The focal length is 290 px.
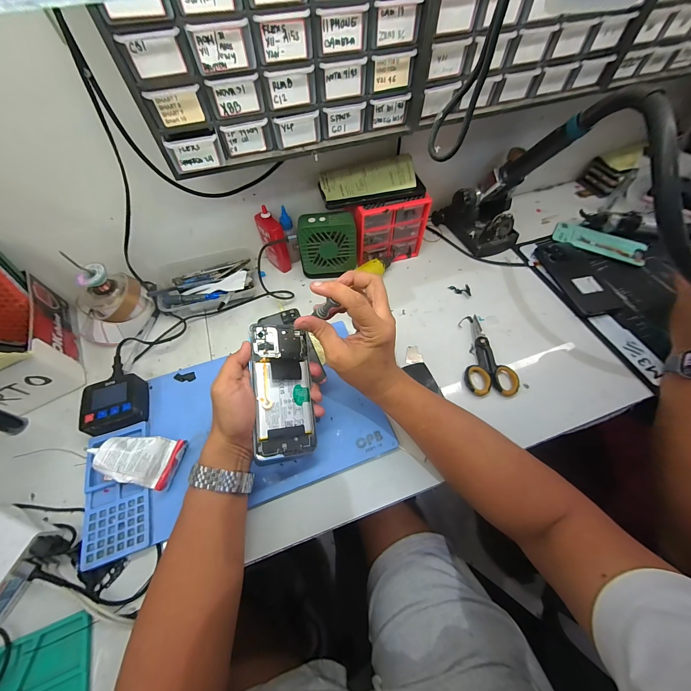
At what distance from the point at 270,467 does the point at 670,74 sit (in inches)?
32.23

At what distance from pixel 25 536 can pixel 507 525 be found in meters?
0.52

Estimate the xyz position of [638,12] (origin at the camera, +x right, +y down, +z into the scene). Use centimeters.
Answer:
(34.7, -39.5, 34.5)

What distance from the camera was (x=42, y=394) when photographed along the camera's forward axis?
1.350 ft

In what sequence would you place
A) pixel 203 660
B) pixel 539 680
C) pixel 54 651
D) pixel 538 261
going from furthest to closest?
pixel 538 261
pixel 539 680
pixel 54 651
pixel 203 660

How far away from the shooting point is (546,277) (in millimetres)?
545

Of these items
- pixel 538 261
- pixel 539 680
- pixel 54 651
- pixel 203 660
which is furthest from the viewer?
pixel 538 261

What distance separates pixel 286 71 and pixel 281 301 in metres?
0.31

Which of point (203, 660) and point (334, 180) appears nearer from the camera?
point (203, 660)

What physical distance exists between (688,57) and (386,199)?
477 mm

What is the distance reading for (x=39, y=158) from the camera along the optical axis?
37.7 centimetres

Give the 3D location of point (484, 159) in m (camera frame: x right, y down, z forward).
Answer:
(0.284, -0.379, 0.594)

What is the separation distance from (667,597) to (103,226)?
0.74m

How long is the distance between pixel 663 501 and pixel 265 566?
0.82 metres

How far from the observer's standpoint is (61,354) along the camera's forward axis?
0.42m

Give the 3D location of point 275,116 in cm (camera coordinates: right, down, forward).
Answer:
(-7.4, -24.3, 30.9)

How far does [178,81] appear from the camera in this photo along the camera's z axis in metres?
0.27

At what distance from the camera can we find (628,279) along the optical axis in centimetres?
55.0

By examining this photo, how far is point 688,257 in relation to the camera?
28.7 centimetres

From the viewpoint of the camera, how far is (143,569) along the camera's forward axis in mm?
324

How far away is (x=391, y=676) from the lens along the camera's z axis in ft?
1.37

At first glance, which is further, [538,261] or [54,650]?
[538,261]

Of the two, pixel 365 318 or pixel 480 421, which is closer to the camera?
pixel 365 318
